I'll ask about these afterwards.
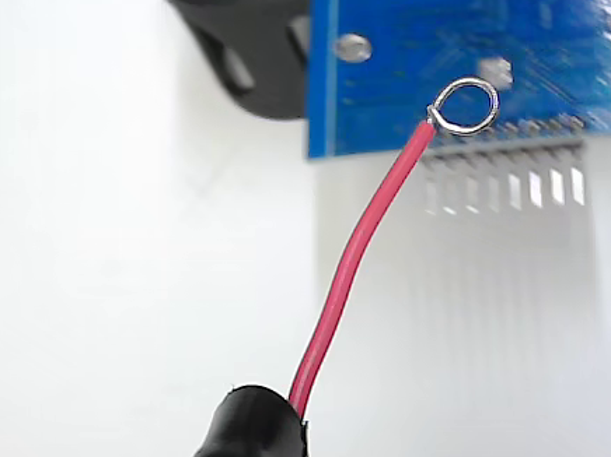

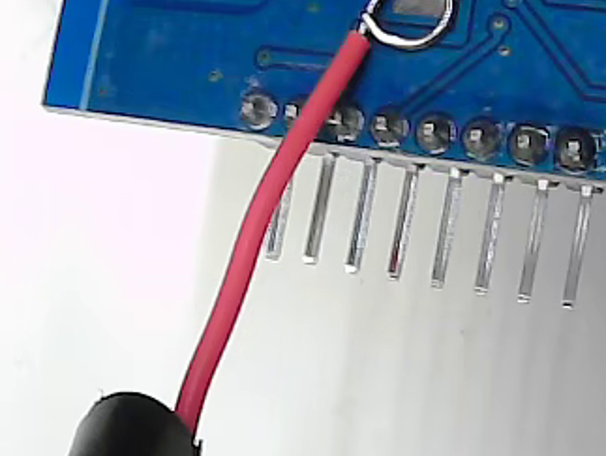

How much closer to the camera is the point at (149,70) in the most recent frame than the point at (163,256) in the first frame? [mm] 169
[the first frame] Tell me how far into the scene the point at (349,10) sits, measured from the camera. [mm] 247
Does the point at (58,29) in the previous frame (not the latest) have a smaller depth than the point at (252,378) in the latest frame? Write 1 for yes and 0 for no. 0
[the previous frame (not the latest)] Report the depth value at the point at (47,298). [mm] 331
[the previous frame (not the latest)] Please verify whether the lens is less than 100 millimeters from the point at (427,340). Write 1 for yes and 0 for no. 0
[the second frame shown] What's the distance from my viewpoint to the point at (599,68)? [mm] 137
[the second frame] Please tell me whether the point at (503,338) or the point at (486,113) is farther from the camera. point at (503,338)
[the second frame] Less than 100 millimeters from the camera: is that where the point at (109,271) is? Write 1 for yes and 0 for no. 0
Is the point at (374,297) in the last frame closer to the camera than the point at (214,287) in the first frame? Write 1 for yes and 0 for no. 1
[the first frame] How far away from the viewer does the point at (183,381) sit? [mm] 307
